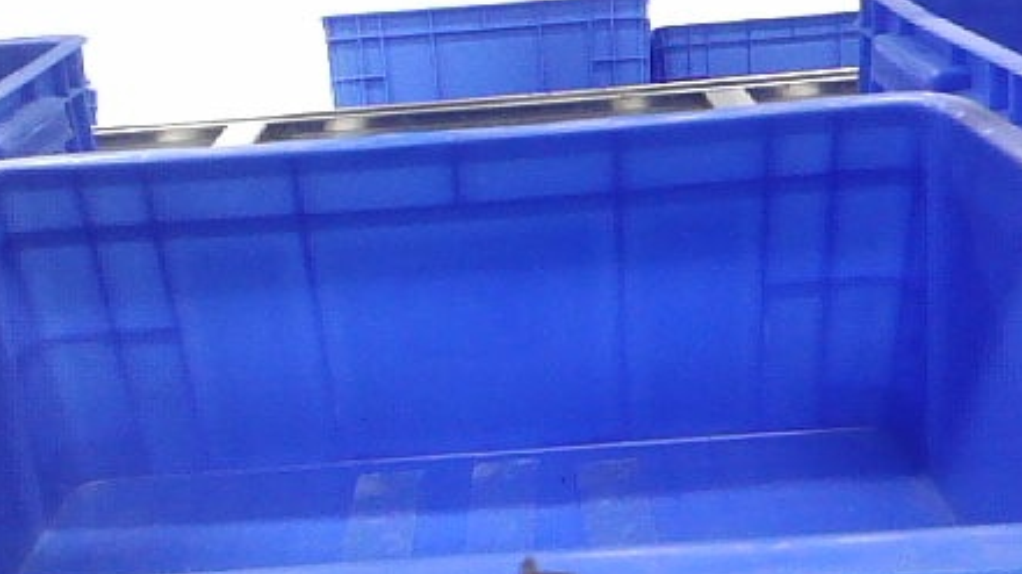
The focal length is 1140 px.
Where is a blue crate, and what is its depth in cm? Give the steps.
Location: (570, 42)
Edge pixels: (331, 63), (648, 37)
Span in the image = √((648 − 331)² + (63 − 37)²) = 318 px
True span ≈ 42.1 cm
Distance from the camera = focal length × true span / span in the image = 1140 × 42.1 / 318 = 150.9 cm
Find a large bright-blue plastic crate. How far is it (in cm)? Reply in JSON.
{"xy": [152, 449], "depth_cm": 54.9}
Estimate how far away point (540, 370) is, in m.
0.534
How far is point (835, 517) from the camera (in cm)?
49.0
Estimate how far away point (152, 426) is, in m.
0.544
